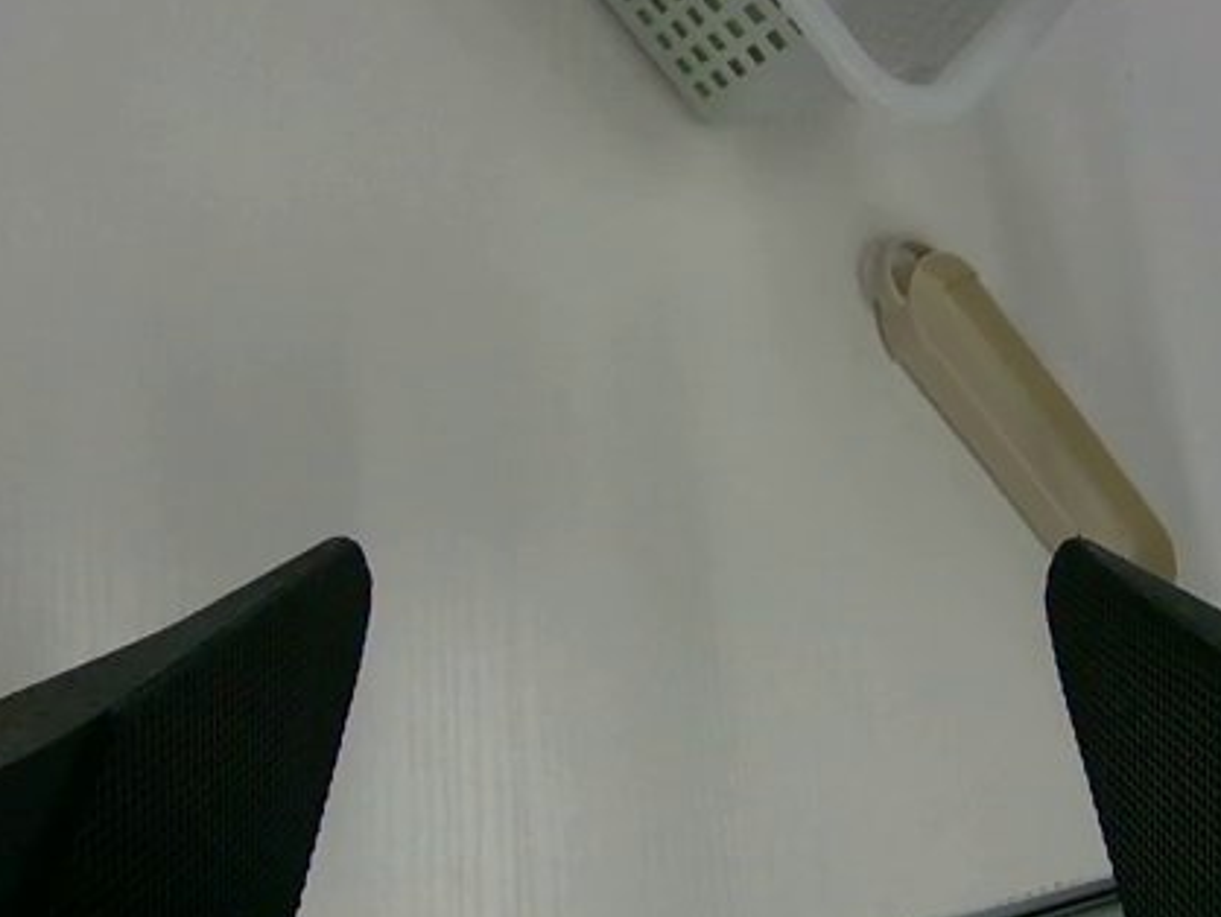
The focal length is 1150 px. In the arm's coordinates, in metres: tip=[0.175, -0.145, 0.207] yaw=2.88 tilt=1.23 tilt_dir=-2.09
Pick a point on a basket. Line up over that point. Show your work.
Basket: pixel (795, 18)
Where the gripper would land: (287, 670)
Offset right in the image ≈ 0.100 m
Offset up in the image ≈ 0.183 m
Image right, in the arm's axes = (cos(yaw), sin(yaw)) = (cos(2.88), sin(2.88)) = (-0.966, 0.259)
Image up, in the arm's axes = (-sin(yaw), cos(yaw)) = (-0.259, -0.966)
Move = offset right · image right + offset up · image up = 0.100 · (-0.966, 0.259) + 0.183 · (-0.259, -0.966) = (-0.144, -0.151) m
New position = tip + move = (0.175, -0.145) + (-0.144, -0.151) = (0.031, -0.296) m
Length of the move = √((-0.144)² + (-0.151)²) = 0.209 m
Lined up to begin with (within 0.02 m)? 0.209 ≥ 0.02, so no
